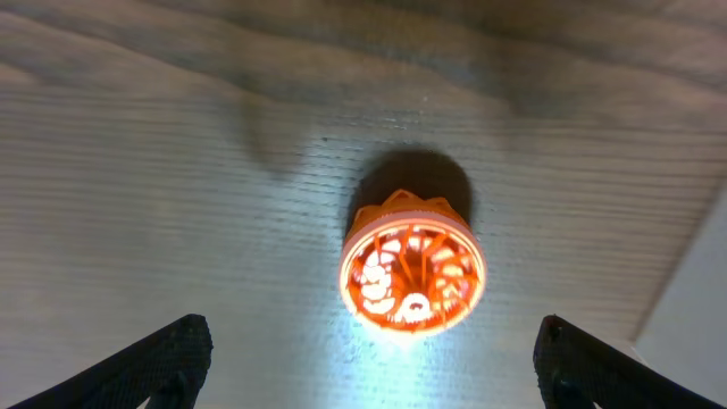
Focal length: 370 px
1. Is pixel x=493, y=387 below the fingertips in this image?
yes
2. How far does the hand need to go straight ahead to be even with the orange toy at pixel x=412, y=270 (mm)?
around 29 millimeters
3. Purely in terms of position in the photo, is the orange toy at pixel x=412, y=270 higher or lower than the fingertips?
higher
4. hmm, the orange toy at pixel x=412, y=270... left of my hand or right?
right
